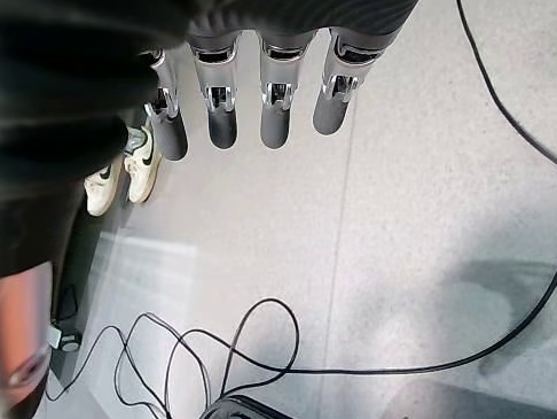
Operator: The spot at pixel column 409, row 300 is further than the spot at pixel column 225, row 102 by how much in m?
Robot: 0.319 m
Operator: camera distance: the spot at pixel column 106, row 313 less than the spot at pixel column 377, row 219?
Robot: no
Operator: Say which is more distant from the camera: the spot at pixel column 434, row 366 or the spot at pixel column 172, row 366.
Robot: the spot at pixel column 172, row 366
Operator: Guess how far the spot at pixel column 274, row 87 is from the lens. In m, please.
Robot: 0.166 m
